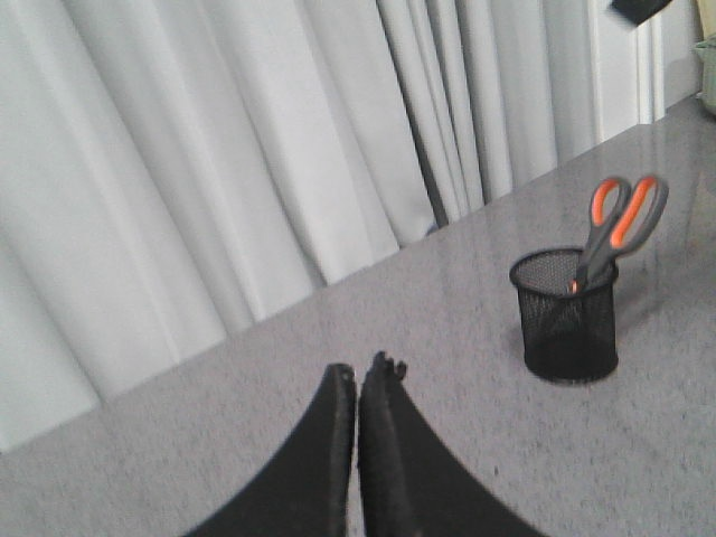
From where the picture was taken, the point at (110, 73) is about 0.589 metres away.
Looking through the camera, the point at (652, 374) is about 0.480 metres away.
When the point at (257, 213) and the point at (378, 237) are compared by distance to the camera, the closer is the point at (257, 213).
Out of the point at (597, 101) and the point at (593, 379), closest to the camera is the point at (593, 379).
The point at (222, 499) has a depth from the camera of 0.460 metres.
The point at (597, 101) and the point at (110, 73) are 0.828 metres apart.
